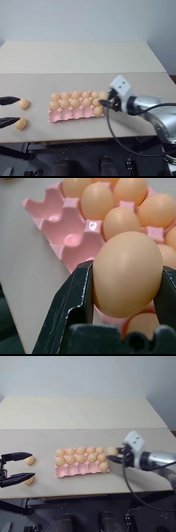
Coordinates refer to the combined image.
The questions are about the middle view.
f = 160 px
Input: Distance of the egg at (x=128, y=274) from the lens? Round it.
Output: About 7 centimeters.
Input: Check whether the egg at (x=128, y=274) measures more than 1 centimeter from side to side. Return a boolean.
Output: True
